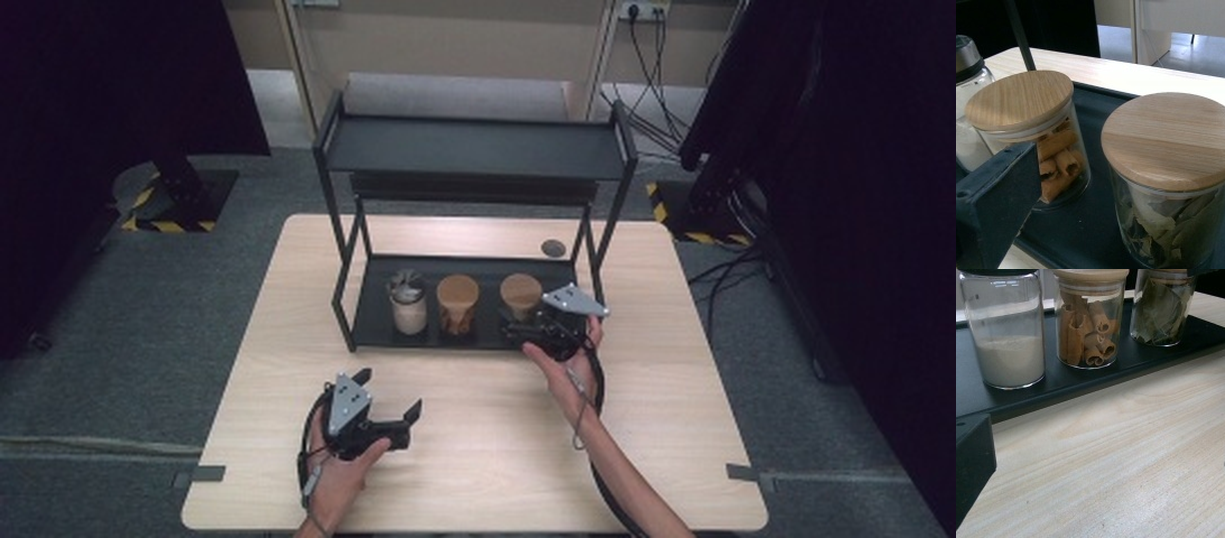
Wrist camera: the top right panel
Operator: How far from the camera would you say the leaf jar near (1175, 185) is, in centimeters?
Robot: Approximately 8.7 cm.
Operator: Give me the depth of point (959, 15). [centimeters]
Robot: Approximately 89.6 cm.
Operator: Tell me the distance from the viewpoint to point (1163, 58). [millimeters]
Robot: Approximately 2070 mm.
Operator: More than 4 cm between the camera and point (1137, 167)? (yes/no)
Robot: Yes.
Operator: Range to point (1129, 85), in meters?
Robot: Approximately 0.351 m.
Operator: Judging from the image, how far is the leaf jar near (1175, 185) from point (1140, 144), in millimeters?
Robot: Approximately 24 mm.
